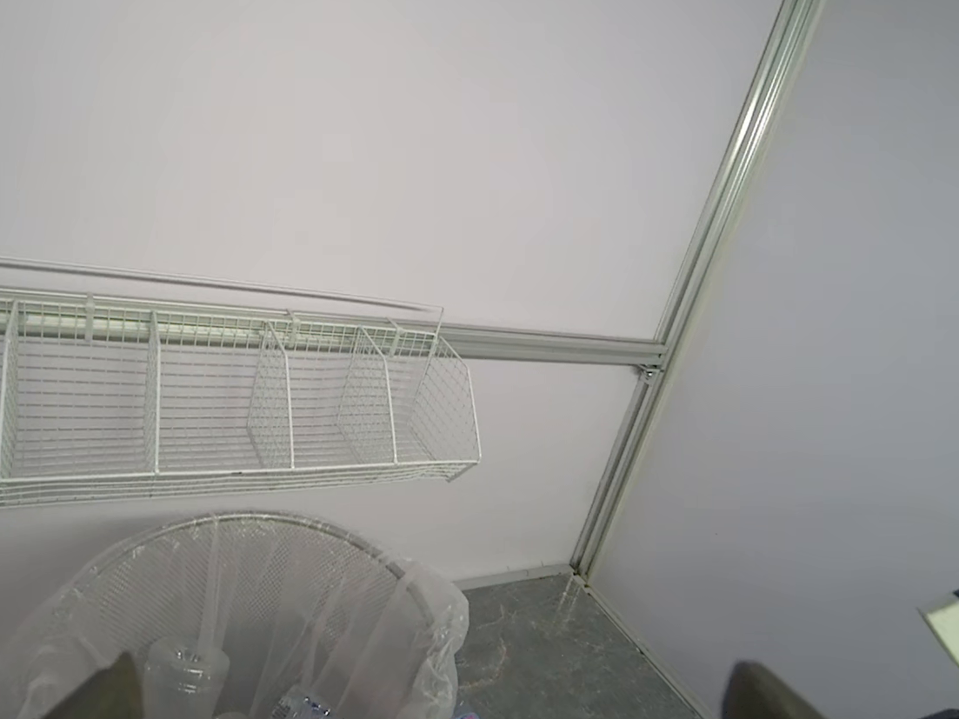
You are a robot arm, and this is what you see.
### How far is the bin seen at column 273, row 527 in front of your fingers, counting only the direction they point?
0.338 m

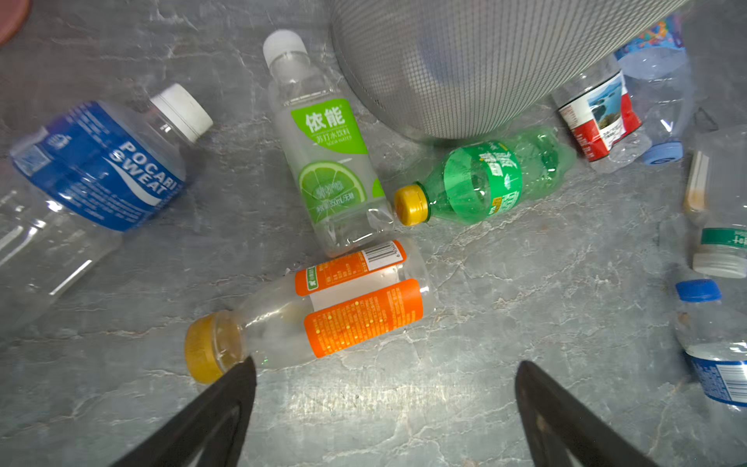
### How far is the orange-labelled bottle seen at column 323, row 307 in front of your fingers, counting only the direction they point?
0.062 m

